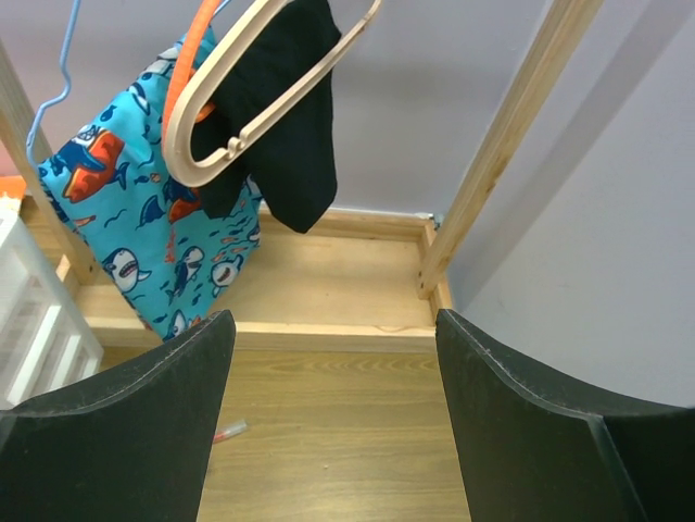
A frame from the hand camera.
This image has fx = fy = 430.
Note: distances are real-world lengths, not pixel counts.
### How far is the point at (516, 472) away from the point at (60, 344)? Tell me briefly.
Straight line: 525 millimetres.

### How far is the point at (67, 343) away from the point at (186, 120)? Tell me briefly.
Straight line: 379 millimetres.

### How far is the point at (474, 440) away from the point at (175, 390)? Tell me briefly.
Straight line: 74 millimetres.

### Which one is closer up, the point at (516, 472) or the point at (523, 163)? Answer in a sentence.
The closer one is the point at (516, 472).

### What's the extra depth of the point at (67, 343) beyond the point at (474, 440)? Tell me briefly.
Roughly 378 millimetres.

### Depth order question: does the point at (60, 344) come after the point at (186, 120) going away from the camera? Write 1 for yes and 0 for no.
1

